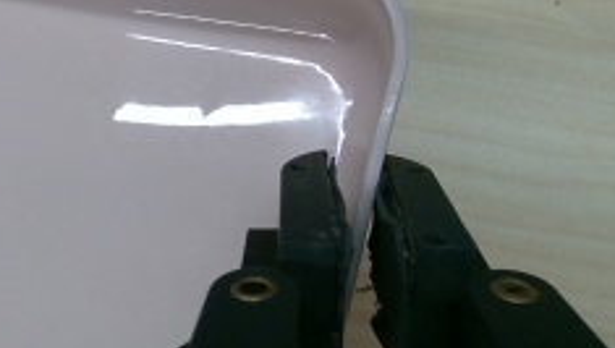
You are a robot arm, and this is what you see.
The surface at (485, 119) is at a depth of 0.216 meters.
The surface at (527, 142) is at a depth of 0.211 meters.
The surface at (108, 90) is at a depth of 0.169 meters.
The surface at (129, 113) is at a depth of 0.166 meters.
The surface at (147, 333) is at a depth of 0.154 meters.
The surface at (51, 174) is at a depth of 0.168 meters.
